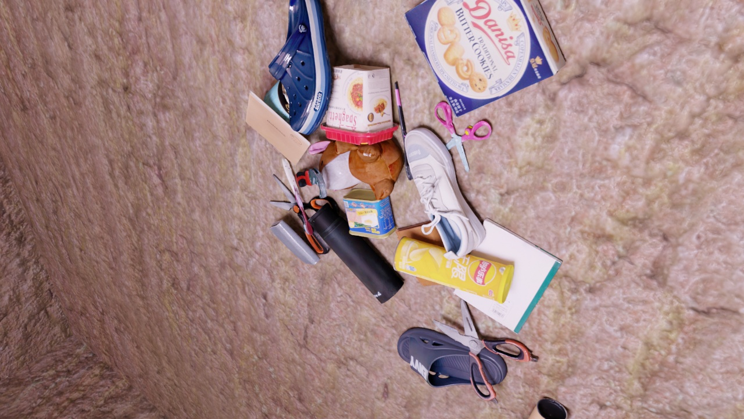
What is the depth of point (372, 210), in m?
1.07
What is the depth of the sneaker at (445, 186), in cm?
94.0
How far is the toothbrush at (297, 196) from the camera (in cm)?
121.8
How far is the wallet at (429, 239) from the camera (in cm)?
107.1
